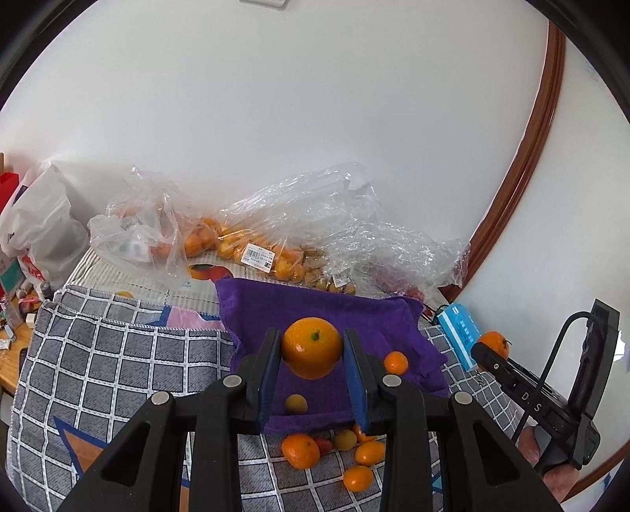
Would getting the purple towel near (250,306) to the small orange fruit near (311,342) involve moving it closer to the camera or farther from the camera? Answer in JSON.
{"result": "closer"}
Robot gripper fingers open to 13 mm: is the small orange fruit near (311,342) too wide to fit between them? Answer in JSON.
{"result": true}
